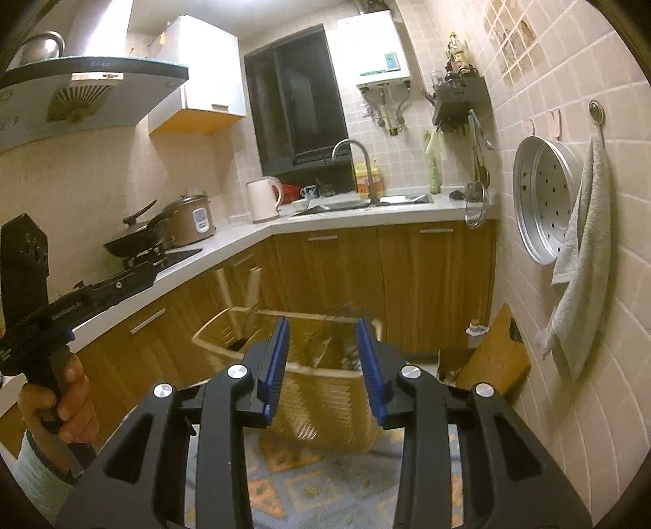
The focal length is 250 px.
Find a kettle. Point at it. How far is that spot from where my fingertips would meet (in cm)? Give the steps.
Where the fingertips would meet: at (327, 334), depth ≈ 12.9 cm
Kettle: at (263, 202), depth ≈ 130.6 cm
Forward = object depth - fingertip depth = 130.6 - 12.9 = 117.7 cm
Right of the fingertips ≈ -33.6 cm
Down from the fingertips ≈ -37.6 cm
Total distance = sqrt(forward^2 + right^2 + down^2) = sqrt(117.7^2 + (-33.6)^2 + (-37.6)^2) = 128.0 cm
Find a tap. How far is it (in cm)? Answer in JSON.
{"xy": [367, 160], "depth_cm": 130.9}
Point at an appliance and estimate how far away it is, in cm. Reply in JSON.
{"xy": [188, 223], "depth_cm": 111.5}
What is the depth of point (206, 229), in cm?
119.4
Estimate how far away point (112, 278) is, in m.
0.143
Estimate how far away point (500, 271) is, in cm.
83.4
